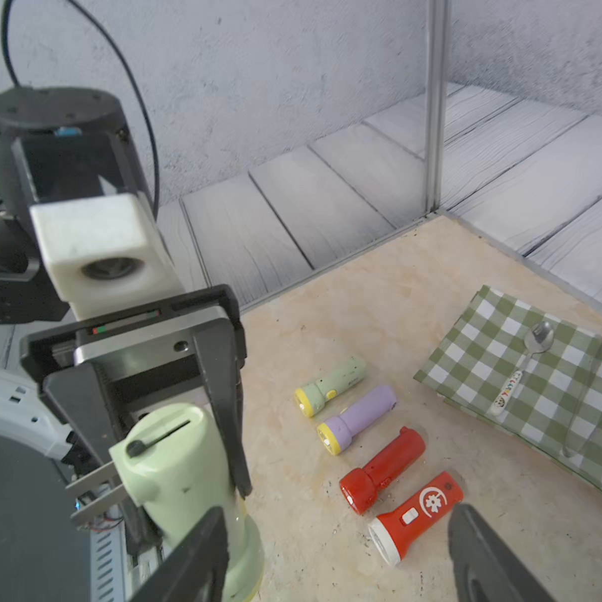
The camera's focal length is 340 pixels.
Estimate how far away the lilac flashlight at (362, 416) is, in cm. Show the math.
Real size ≈ 12.0 cm
Endpoints: (323, 443), (395, 395)
Size in the image = √((395 - 323)² + (443 - 395)²) = 87 px
Distance from the camera = focal length × real size / size in the image = 340 × 12.0 / 87 = 46.9 cm
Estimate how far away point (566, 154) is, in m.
0.54
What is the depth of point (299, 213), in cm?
71.4
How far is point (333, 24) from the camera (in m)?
0.55
